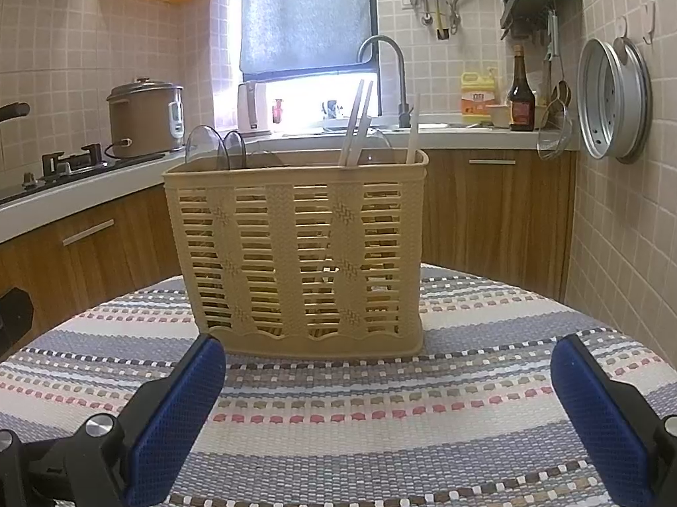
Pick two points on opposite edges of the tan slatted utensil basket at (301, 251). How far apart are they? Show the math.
Physical span ≈ 16.0 cm
Edges: (295, 151), (297, 357)
Span in pixels = √((297 - 295)² + (357 - 151)²) = 206 px
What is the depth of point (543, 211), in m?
1.203
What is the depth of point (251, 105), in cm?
155.3
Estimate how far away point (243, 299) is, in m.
0.280
